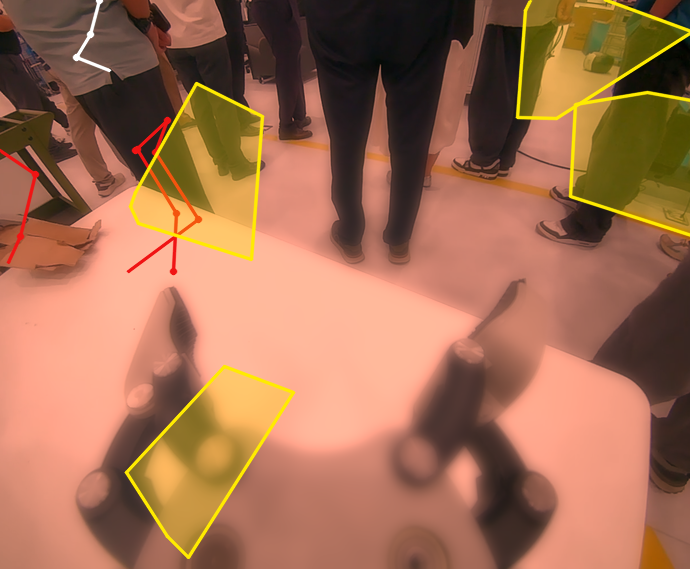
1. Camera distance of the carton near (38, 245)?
Approximately 16.6 inches
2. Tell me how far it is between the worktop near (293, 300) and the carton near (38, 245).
Approximately 19.0 inches
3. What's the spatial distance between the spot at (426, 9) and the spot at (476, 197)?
Approximately 43.5 inches
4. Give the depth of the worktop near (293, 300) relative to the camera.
Approximately 15.4 inches
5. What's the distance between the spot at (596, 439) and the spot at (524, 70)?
Approximately 65.6 inches
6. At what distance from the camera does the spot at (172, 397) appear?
Approximately 2.7 inches
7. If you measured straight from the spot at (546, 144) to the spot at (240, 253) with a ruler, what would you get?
Approximately 95.1 inches
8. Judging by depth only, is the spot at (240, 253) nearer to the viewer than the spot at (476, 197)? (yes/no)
Yes
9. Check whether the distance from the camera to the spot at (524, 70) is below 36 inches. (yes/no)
No
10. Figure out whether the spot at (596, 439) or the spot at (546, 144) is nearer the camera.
The spot at (596, 439)
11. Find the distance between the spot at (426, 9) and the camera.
Approximately 23.0 inches
